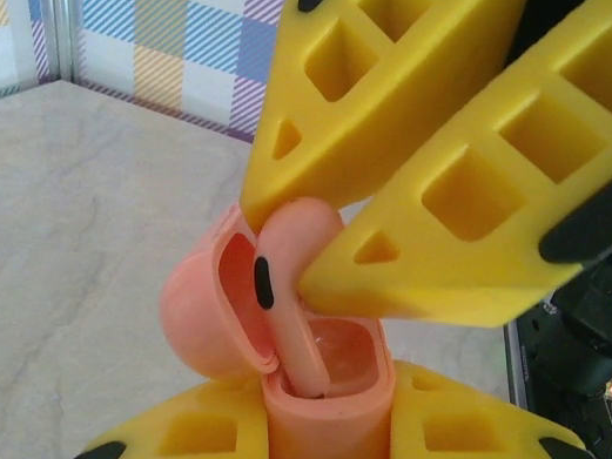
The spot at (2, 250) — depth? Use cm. Close to 42.1 cm.
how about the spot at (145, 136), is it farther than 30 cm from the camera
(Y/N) Y
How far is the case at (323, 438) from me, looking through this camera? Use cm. Its depth is about 6.5 cm.
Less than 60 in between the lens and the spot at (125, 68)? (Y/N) Y
